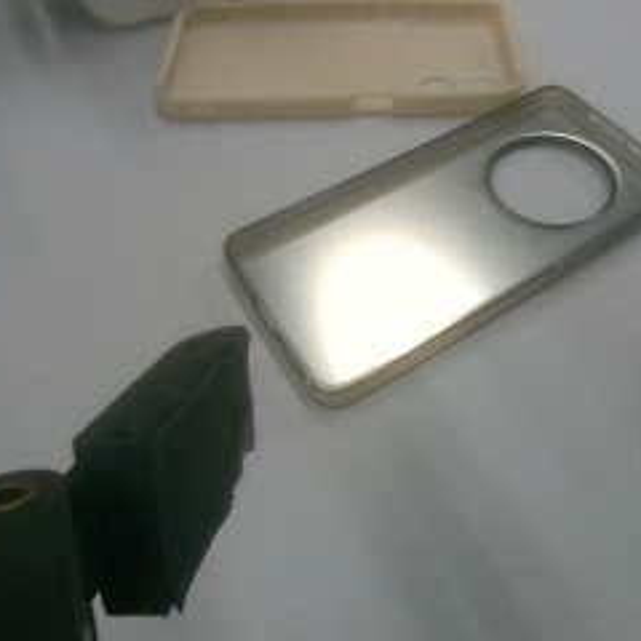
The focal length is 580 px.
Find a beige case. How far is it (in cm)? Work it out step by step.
Position in the image: (268, 60)
Edge pixels: (166, 58), (519, 58)
Apparent size = 519 - 166 = 353 px
Real size ~ 17.1 cm
Distance = focal length * real size / apparent size = 580 * 17.1 / 353 = 28.1 cm
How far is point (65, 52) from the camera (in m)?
0.288
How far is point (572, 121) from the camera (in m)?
0.264
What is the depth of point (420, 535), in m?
0.164
